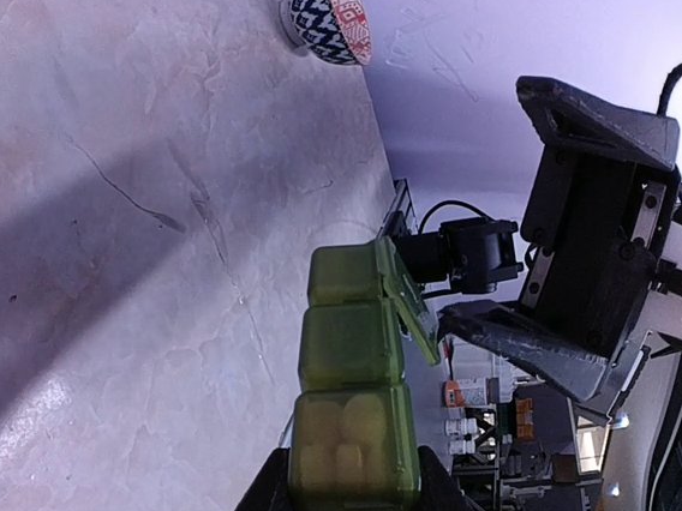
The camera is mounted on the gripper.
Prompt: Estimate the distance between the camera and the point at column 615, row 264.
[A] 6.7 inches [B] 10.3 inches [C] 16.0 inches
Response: [A] 6.7 inches

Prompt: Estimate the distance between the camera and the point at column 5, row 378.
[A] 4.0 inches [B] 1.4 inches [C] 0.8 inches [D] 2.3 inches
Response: [A] 4.0 inches

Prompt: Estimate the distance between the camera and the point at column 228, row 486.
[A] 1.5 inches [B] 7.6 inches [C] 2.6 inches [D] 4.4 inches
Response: [B] 7.6 inches

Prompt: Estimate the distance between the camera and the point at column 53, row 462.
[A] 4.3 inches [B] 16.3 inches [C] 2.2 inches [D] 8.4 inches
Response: [A] 4.3 inches

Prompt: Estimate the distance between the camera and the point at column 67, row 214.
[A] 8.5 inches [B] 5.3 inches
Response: [B] 5.3 inches

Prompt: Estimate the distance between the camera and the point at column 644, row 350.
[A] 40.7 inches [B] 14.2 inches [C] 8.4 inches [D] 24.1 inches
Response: [D] 24.1 inches

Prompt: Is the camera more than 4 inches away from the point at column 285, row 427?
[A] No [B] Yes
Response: [B] Yes

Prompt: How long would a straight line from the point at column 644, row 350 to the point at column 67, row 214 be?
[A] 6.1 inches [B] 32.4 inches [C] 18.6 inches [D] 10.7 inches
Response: [B] 32.4 inches

